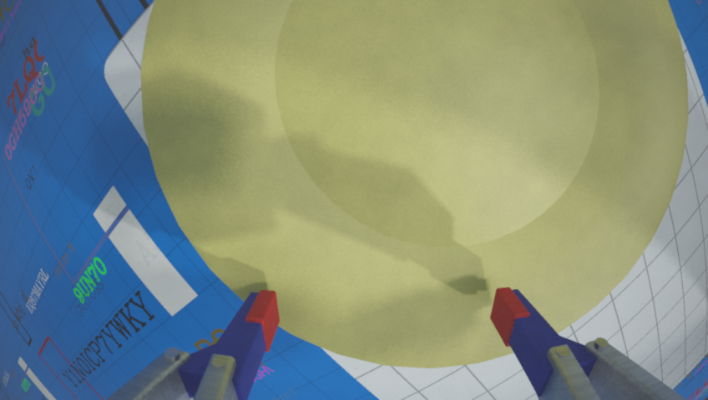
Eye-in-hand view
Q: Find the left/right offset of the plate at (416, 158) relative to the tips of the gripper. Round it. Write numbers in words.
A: right one centimetre
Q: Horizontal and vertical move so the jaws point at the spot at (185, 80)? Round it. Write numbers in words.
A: left seven centimetres / up eight centimetres
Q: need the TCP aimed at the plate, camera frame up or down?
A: up
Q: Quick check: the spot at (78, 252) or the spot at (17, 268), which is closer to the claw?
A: the spot at (78, 252)
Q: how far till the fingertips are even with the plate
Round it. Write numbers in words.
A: two centimetres
